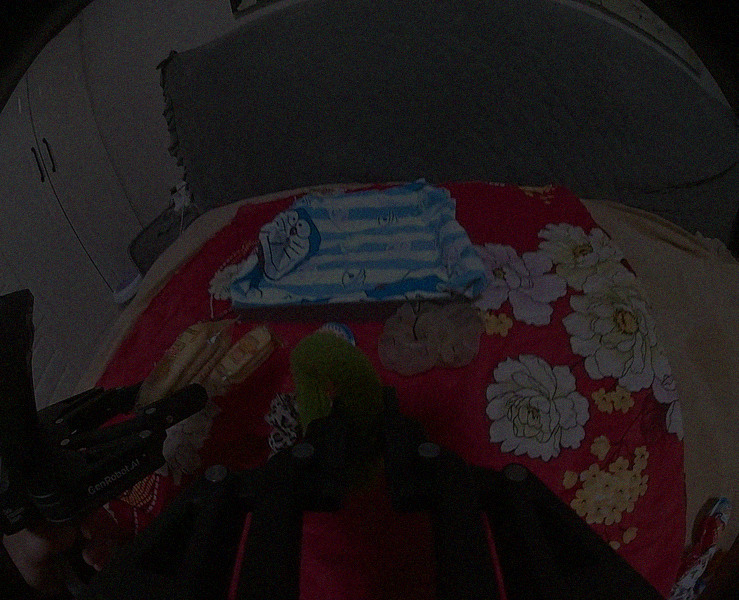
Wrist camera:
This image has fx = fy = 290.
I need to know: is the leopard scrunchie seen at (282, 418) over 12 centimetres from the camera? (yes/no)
Yes
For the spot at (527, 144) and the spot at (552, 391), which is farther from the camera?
spot at (527, 144)
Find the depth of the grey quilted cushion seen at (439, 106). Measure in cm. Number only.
50.0
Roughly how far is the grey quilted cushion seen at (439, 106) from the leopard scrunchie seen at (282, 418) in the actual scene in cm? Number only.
68.3
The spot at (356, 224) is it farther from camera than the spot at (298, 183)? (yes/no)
No
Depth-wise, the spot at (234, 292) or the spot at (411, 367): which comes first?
spot at (411, 367)
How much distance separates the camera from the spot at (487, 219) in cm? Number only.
43.2
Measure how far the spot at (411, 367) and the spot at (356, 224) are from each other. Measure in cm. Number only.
31.3
